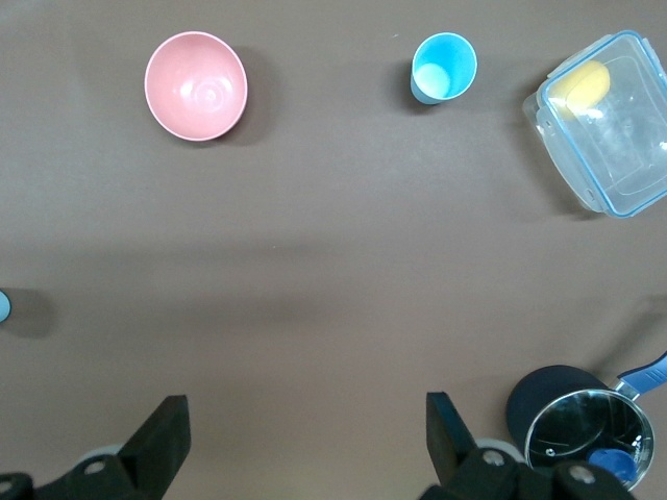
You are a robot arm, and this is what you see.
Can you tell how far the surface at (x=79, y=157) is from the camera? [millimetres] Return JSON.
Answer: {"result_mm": 592}
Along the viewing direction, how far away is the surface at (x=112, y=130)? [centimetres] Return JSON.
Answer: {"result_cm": 58.4}
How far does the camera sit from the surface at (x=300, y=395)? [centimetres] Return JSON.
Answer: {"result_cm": 63.6}
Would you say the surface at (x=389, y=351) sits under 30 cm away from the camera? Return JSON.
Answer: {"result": false}
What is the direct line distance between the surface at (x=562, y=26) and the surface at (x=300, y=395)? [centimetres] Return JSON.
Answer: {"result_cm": 64.9}
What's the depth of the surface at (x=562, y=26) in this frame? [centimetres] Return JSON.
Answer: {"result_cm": 53.9}
